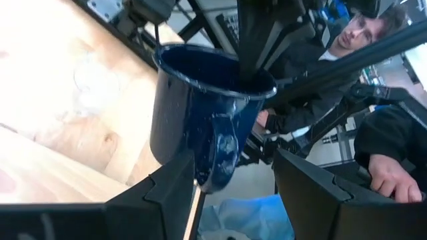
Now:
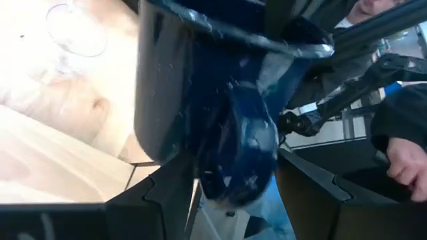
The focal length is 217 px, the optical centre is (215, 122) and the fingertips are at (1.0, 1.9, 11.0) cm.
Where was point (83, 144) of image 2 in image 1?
[97, 173]
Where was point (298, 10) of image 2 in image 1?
[260, 65]
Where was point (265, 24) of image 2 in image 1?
[238, 75]
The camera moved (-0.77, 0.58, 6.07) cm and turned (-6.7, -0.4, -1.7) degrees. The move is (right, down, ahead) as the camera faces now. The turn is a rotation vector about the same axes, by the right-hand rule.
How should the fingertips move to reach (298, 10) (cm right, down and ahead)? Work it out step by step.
In image 1: (260, 65)
Lens distortion: small
Corrected for the turn = (260, 65) rotated by (6.7, 0.4, 1.7) degrees = (265, 38)
Disparity in x = 265 − 298 = -33 px
Pixels from centre = 265 − 215 = 50 px
Depth = (focal length × move right − pixels from centre × move ahead) / disparity = (217 × (-0.77) − 50 × 6.07) / (-33) = (-167.09 − 303.5) / (-33) = -470.59 / (-33) = 14.3 cm
Right of the camera ≈ 5.6 cm
Down from the camera ≈ -7.5 cm
Offset = (right, down, depth) − fingertips = (5.6, -7.5, 14.3) − (1.0, 1.9, 11.0) = (4.6, -9.4, 3.3) cm
Would the fingertips close on that exact spot? no
